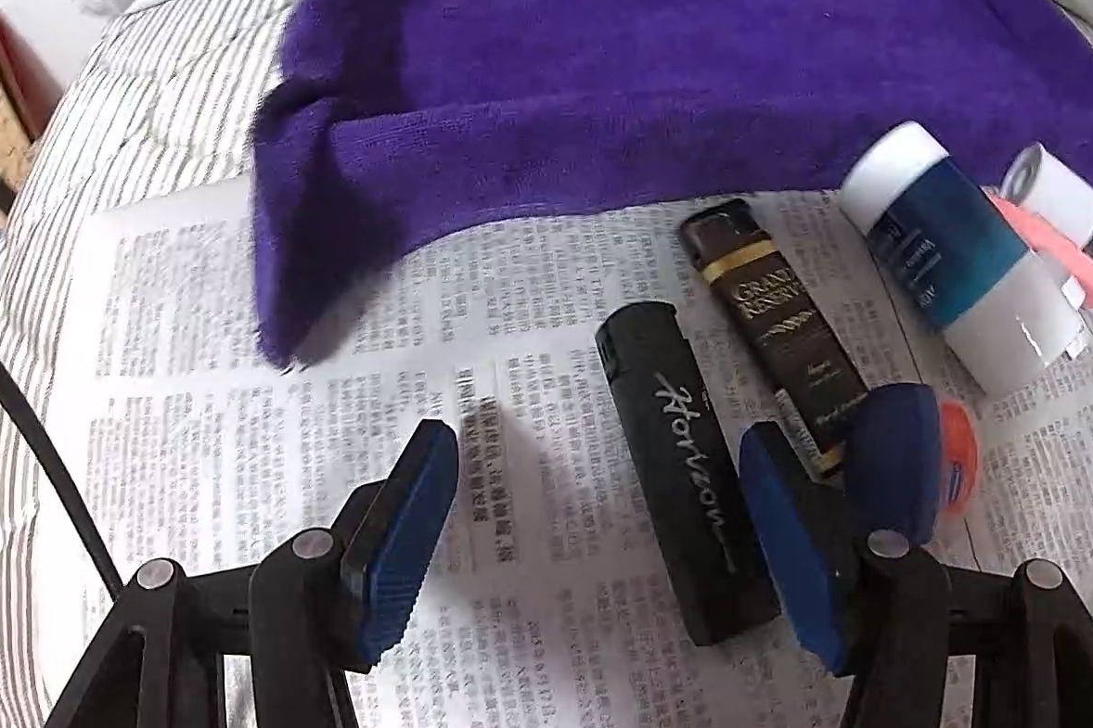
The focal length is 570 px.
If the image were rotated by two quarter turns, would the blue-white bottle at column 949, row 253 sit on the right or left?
left
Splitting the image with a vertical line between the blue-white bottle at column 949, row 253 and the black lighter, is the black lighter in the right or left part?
left
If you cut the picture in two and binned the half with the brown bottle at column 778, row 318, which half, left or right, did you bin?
right
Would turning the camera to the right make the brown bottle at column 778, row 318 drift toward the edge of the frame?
no
